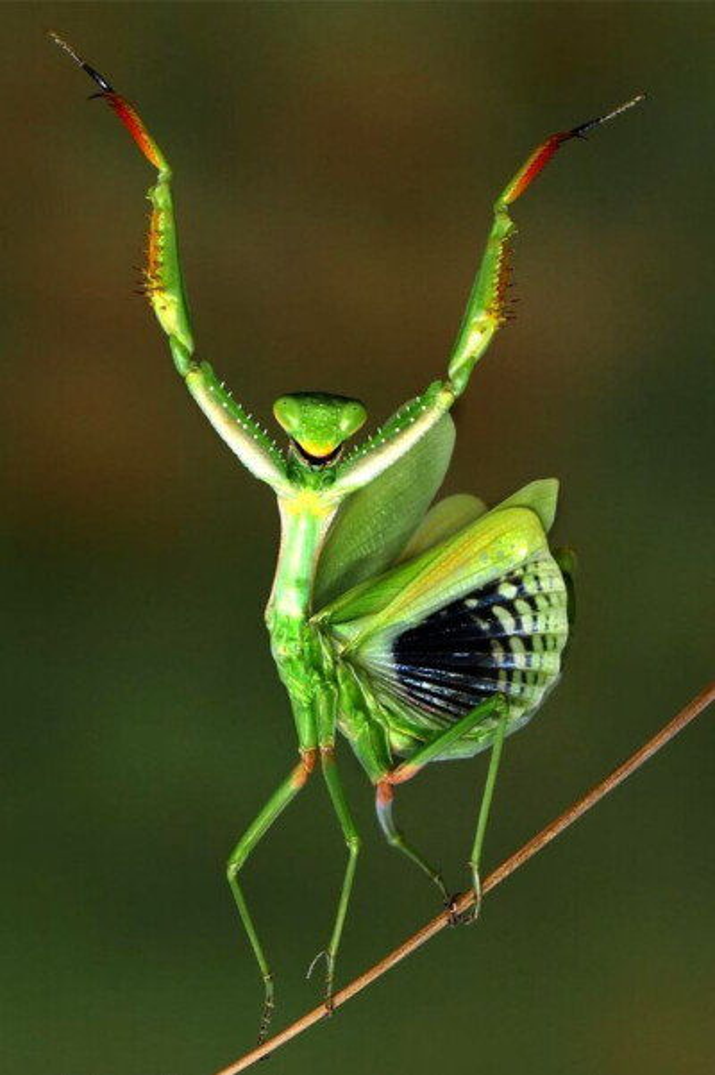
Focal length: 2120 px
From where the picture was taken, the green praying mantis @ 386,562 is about 189 mm away.
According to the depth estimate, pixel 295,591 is 175 mm from the camera.
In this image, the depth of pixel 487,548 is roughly 177 mm.
